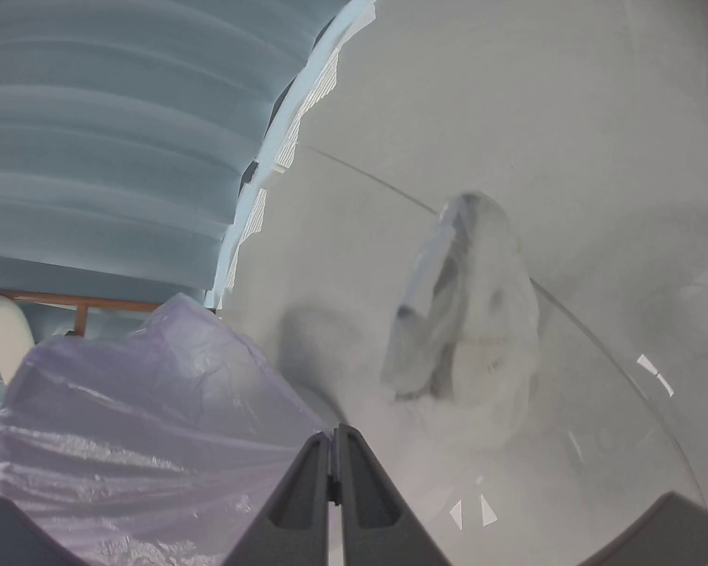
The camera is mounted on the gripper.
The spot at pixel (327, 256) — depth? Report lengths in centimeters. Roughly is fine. 26 cm
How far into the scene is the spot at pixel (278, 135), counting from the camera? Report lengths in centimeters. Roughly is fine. 46 cm
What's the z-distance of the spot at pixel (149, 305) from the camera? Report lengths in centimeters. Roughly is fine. 52 cm
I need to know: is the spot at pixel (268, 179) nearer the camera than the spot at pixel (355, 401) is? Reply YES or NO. NO
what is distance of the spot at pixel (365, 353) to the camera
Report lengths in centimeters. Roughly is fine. 19 cm
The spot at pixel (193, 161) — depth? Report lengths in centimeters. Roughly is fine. 46 cm
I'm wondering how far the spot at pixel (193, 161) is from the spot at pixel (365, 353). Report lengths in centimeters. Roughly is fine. 57 cm
